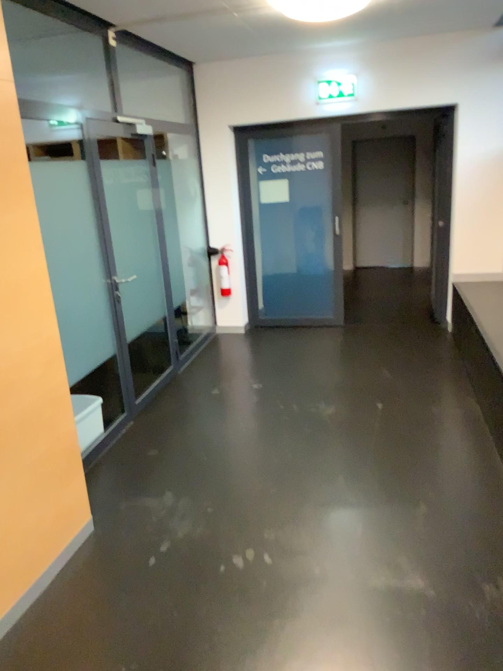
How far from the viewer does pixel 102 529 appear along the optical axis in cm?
273

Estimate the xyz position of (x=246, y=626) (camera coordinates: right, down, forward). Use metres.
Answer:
(-0.02, 1.11, 2.06)

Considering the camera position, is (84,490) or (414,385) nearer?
(84,490)

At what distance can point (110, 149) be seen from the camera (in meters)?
3.64

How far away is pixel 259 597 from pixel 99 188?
8.29ft

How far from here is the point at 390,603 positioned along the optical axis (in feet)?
7.00

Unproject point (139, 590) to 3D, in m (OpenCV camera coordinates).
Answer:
(-0.46, 1.08, 2.29)

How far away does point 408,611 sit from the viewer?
6.86ft

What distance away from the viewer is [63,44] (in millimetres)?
3607

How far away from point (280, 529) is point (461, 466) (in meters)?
1.13

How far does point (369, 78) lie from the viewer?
4.66 meters

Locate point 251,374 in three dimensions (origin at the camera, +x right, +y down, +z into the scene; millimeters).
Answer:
(10, 392, 4648)

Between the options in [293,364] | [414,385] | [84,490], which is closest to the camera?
[84,490]

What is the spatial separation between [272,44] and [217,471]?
3406 millimetres

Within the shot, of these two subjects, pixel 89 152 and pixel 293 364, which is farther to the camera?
pixel 293 364

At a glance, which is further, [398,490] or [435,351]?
[435,351]

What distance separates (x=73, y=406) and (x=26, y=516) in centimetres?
124

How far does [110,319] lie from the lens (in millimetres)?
3668

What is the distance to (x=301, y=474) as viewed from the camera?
308cm

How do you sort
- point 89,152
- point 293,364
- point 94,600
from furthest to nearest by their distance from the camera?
point 293,364
point 89,152
point 94,600

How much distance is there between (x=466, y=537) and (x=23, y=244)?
2293mm

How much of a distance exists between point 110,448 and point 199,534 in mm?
1131

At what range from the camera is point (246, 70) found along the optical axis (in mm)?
4926
